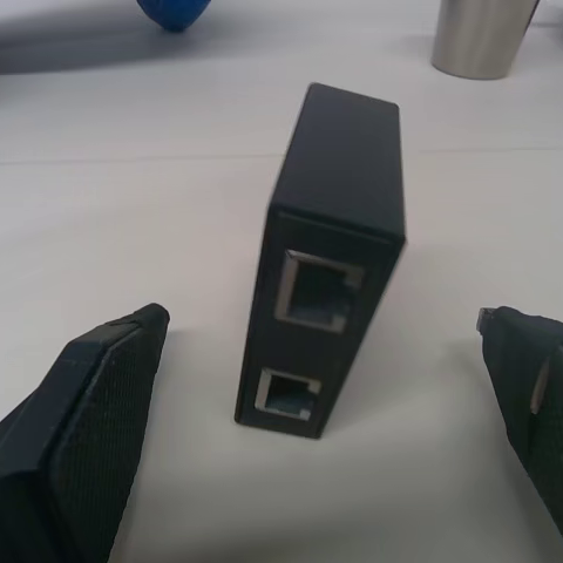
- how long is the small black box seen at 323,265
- End to end, the small black box seen at 323,265 spans about 7.1 cm.
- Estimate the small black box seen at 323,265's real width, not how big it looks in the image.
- The real width of the small black box seen at 323,265 is roughly 1.9 cm.
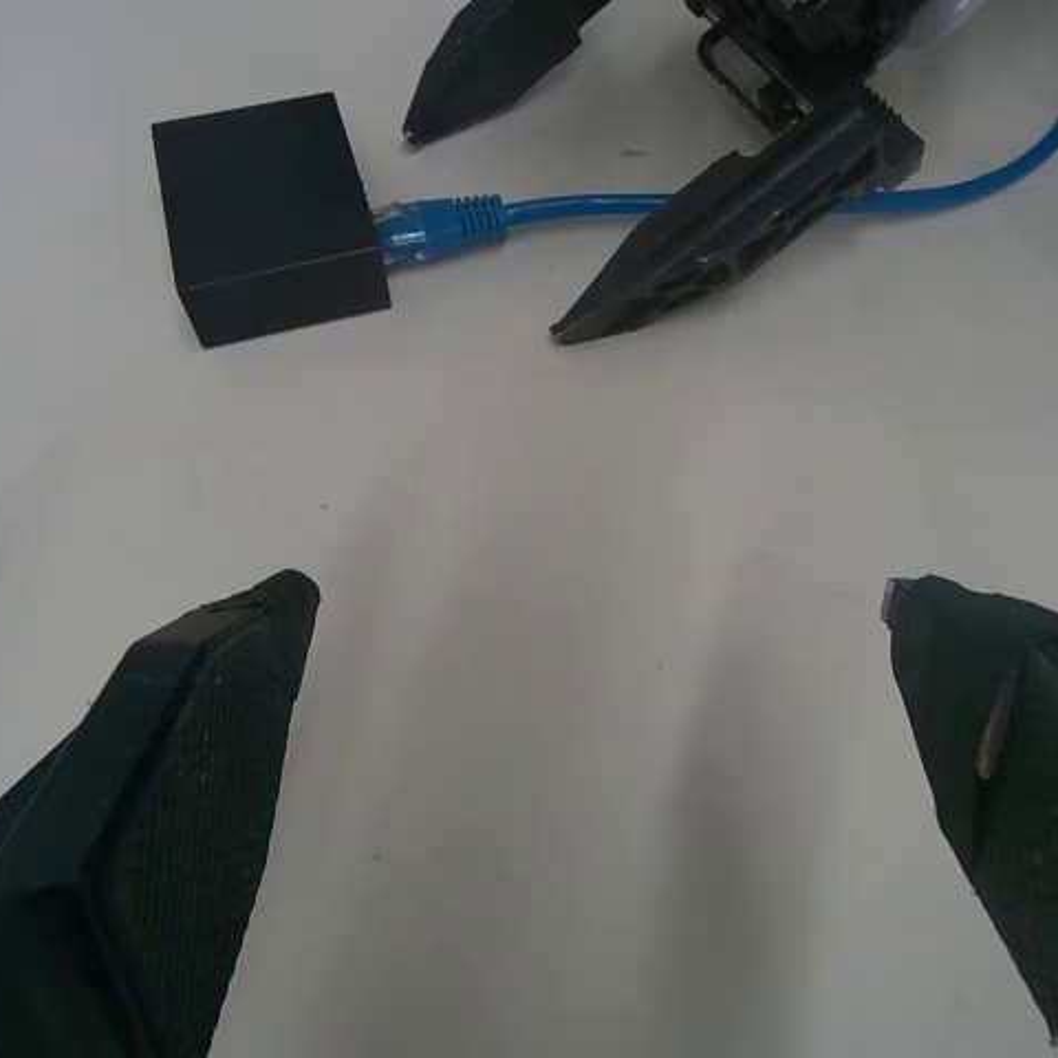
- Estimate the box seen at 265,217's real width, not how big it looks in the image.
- The real width of the box seen at 265,217 is roughly 4.4 cm.
